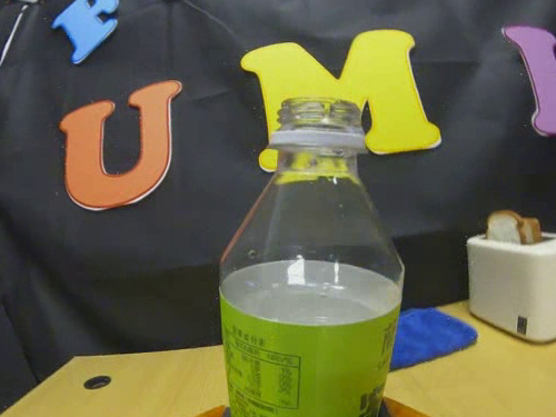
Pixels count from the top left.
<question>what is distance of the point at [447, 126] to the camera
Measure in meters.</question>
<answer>Approximately 0.613 metres.</answer>
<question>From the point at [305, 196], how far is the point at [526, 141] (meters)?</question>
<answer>About 0.741 metres.</answer>
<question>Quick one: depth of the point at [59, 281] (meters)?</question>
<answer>Estimated at 0.642 metres.</answer>
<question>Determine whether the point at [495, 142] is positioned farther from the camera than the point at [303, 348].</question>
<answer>Yes</answer>
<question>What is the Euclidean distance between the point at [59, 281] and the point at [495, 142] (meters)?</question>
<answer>Roughly 0.953 metres.</answer>
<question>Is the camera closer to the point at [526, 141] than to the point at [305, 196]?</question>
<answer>No</answer>
